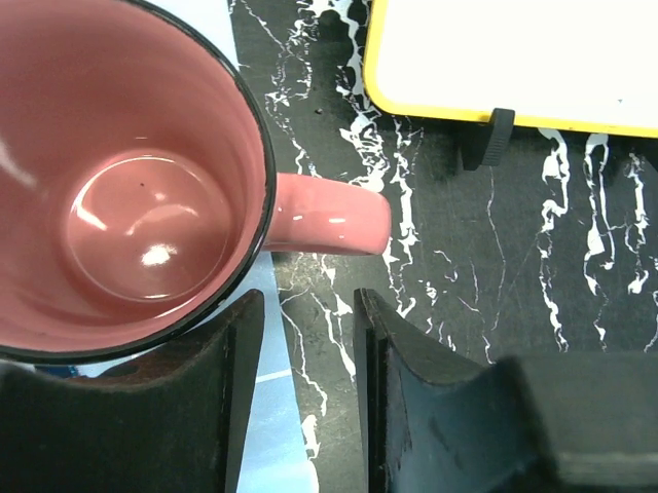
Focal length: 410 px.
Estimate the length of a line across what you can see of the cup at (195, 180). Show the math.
Real span ≈ 7.2 cm
Edge pixels: (195, 31), (195, 323)
Span in pixels = 323 - 31 = 292 px
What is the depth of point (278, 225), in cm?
14.0
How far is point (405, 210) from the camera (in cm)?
24.1
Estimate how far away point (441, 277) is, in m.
0.245
